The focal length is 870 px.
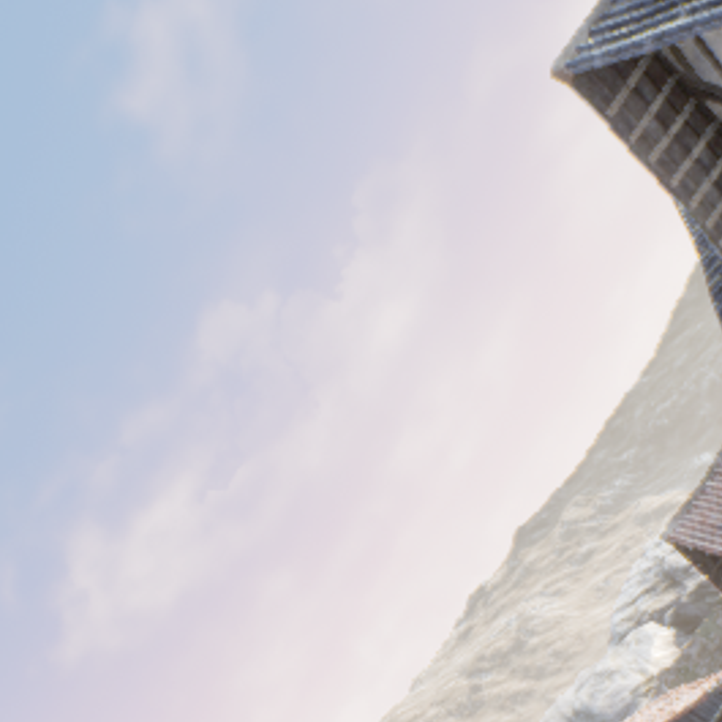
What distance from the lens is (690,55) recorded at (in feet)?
39.8

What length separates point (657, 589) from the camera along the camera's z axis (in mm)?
47405

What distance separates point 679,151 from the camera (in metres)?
12.5

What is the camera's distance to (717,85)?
1226 cm

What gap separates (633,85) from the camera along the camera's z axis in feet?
40.0

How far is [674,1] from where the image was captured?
10.9 metres

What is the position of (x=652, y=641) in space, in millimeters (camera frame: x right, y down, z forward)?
(13208, 13276, 40307)

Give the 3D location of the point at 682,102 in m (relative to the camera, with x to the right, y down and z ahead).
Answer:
(3.99, -3.10, 12.55)

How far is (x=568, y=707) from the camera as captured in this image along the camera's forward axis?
140ft

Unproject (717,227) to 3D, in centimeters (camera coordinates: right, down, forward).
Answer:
(462, -157, 1277)

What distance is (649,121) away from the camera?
1235cm

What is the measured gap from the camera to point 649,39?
10801 mm
